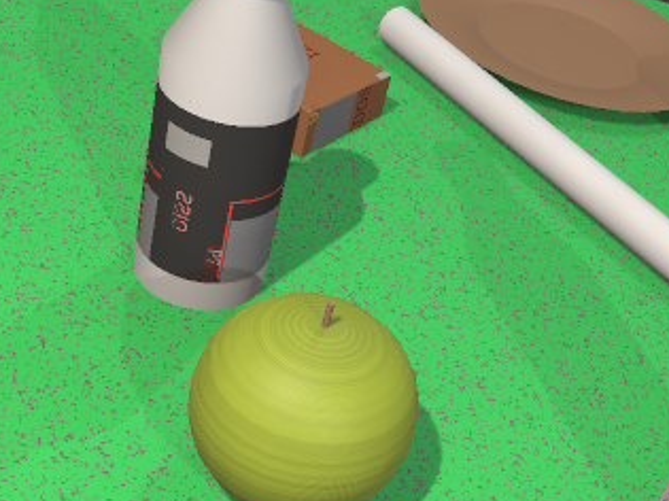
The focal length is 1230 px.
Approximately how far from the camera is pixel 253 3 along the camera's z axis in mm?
456

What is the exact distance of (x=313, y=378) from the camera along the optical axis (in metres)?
0.400

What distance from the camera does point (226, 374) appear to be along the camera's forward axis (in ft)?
1.337

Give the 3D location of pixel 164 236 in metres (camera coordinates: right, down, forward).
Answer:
(-0.069, -0.006, 0.508)

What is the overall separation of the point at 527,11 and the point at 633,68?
8.7 centimetres

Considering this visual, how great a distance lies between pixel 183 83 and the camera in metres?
0.467

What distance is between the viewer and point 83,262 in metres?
0.535

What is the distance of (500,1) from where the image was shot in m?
0.841

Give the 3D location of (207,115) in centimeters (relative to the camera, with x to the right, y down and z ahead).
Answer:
(-4.8, -5.1, 46.9)

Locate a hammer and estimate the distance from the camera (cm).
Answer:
(580, 177), 64.1 cm

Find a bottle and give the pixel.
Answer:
[224,126]

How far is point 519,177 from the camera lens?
66.7 centimetres

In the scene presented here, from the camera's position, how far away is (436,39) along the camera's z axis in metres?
0.723
